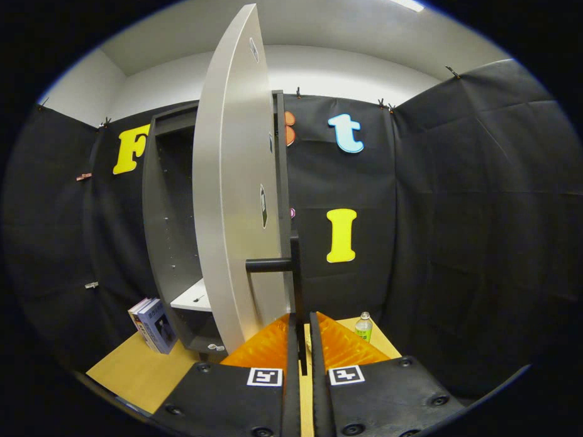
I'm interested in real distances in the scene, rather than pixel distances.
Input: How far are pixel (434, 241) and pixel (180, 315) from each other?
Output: 108.9 cm
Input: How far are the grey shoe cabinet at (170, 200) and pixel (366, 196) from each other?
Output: 89.8 cm
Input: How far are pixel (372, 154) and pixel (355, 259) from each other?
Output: 66.7 cm
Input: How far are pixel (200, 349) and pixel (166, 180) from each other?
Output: 59.6 cm
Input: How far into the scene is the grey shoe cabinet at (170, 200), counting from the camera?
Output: 54.8 cm
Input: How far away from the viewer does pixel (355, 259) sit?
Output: 103.7 cm
